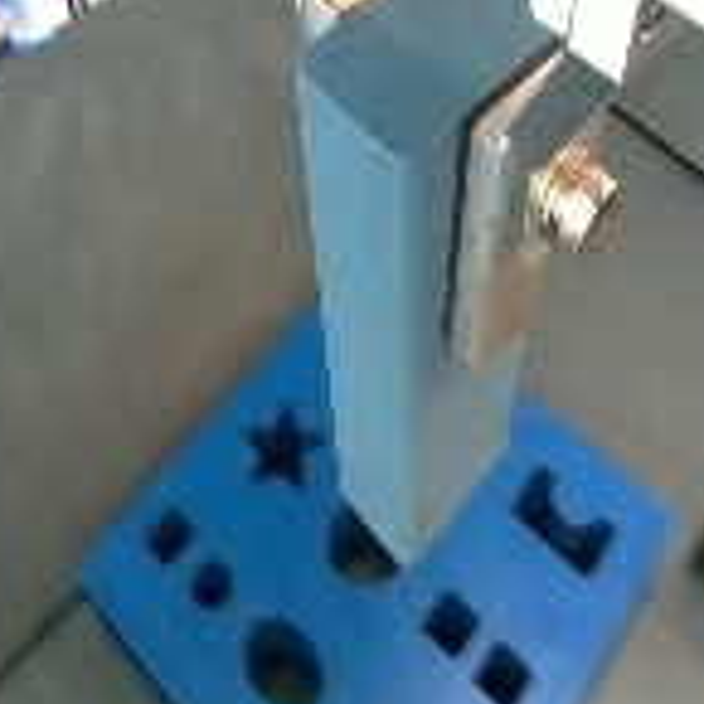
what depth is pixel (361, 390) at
Approx. 16.7 cm.
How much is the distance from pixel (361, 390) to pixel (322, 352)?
Approx. 30.0 cm.
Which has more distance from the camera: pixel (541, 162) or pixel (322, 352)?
Pixel (322, 352).
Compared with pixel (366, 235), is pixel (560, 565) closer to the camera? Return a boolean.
False
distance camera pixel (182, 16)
Approx. 45.1 cm.
